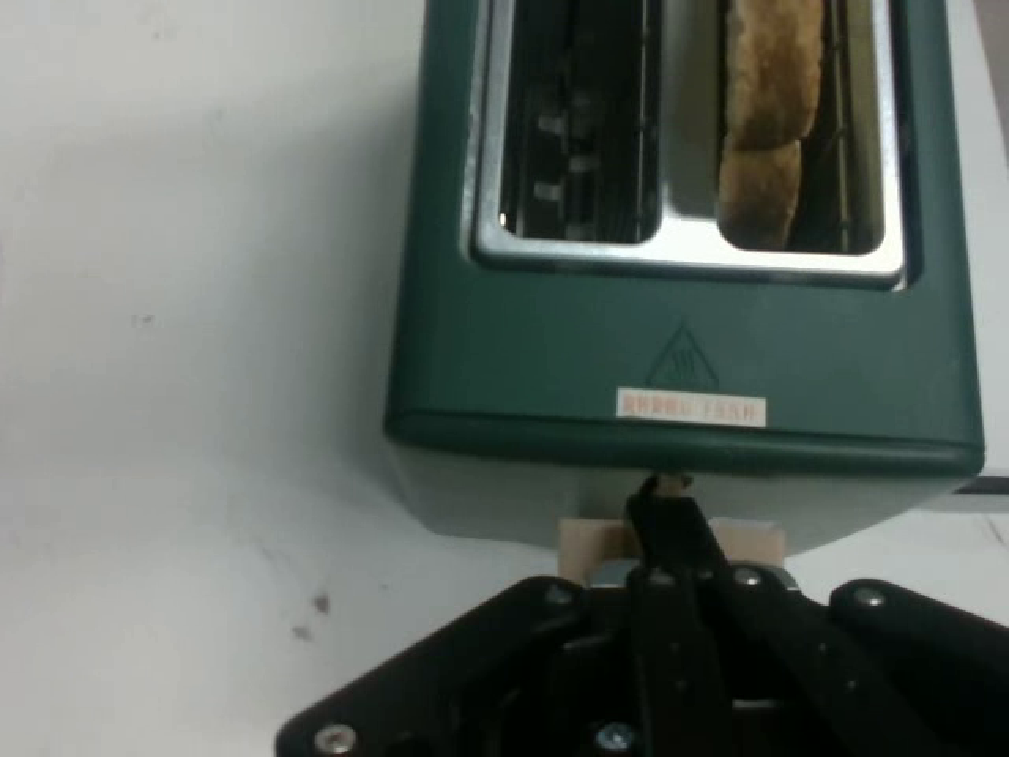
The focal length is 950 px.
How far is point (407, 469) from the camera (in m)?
0.225
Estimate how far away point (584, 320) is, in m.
0.201
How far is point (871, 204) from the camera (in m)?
0.210
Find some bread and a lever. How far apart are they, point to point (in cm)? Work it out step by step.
Bread: pixel (771, 111), depth: about 19.8 cm
Lever: pixel (587, 546), depth: about 18.1 cm
Offset in the image plane: about 9.5 cm
Depth offset = 19.8 - 18.1 = 1.7 cm
Distance = sqrt(offset in the image plane^2 + depth offset^2) = sqrt(9.5^2 + 1.7^2) = 9.7 cm
